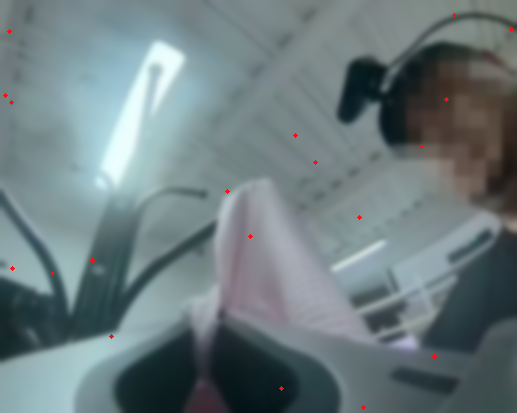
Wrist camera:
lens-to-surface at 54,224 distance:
1.39 m
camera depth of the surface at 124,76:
1.12 m
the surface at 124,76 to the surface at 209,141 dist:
0.79 m
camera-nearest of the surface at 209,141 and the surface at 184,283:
The surface at 209,141
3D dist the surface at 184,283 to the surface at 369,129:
2.46 m
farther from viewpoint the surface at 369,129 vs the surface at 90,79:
The surface at 369,129
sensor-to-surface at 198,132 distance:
1.61 m
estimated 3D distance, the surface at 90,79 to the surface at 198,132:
0.92 m
